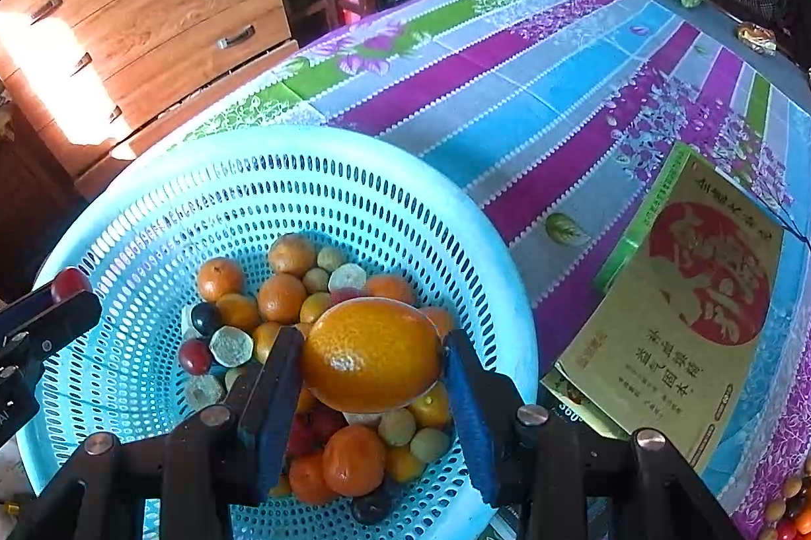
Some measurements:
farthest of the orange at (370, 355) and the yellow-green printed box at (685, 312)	yellow-green printed box
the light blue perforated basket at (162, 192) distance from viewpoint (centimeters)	30
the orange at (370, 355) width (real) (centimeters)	4
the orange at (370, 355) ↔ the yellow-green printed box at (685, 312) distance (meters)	0.21
